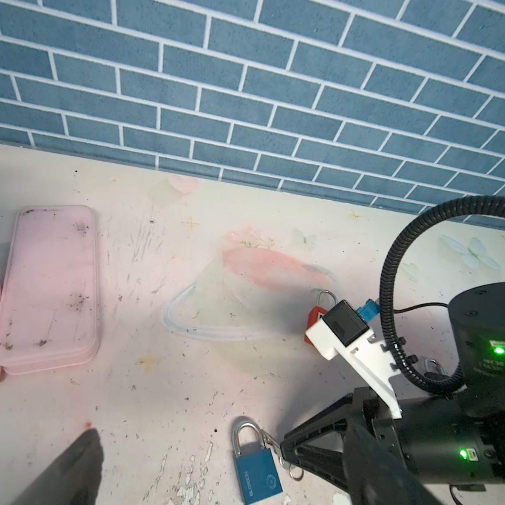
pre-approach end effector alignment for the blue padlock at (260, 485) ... Right: 40 millimetres, then down: 189 millimetres
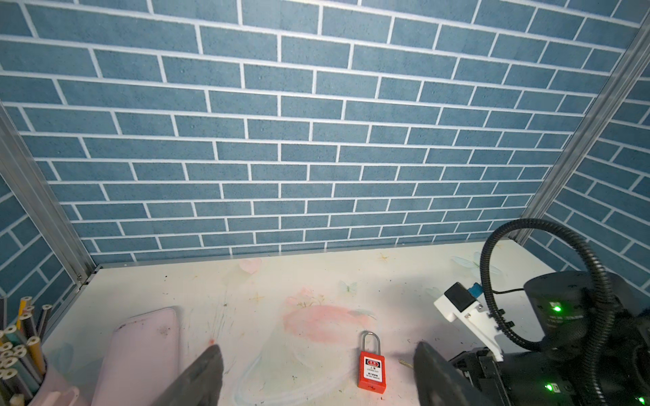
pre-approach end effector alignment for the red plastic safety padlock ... Right: 91 millimetres, then down: 262 millimetres
